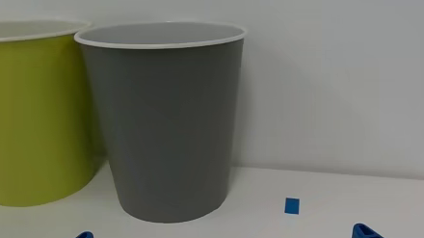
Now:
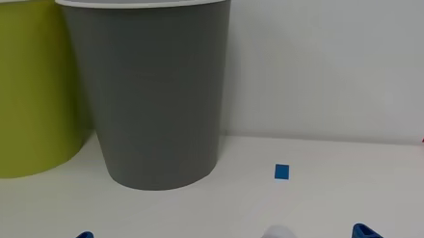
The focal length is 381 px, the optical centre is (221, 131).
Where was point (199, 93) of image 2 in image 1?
[211, 129]
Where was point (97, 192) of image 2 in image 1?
[108, 223]
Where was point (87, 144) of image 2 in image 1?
[98, 173]
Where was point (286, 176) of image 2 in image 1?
[296, 211]
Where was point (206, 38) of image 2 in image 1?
[219, 76]
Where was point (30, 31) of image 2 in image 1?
[48, 66]
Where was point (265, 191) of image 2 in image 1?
[275, 226]
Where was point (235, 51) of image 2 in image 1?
[247, 84]
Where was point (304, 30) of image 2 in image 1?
[315, 65]
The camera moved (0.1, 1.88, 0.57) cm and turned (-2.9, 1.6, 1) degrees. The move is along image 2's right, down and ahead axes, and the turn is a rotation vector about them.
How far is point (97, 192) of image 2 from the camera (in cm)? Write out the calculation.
Match in image 1: (108, 223)
Lens distortion: small
Corrected for the turn = (108, 223) rotated by (2.9, -1.6, -1) degrees = (99, 206)
Disparity in y = 206 - 192 = 14 px
Pixels from centre = 206 - 131 = 75 px
Depth = (focal length * move down - pixels from centre * move ahead) / disparity = (381 * 1.88 - 75 * 0.57) / 14 = (716.28 - 42.75) / 14 = 673.53 / 14 = 48.1 cm
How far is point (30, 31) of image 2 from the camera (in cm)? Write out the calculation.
Match in image 1: (48, 66)
Lens distortion: small
Corrected for the turn = (48, 66) rotated by (2.9, -1.6, -1) degrees = (32, 48)
Disparity in y = 48 - 31 = 17 px
Pixels from centre = 48 - 131 = -83 px
Depth = (focal length * move down - pixels from centre * move ahead) / disparity = (381 * 1.88 - (-83) * 0.57) / 17 = (716.28 - (-47.31)) / 17 = 763.59 / 17 = 44.9 cm
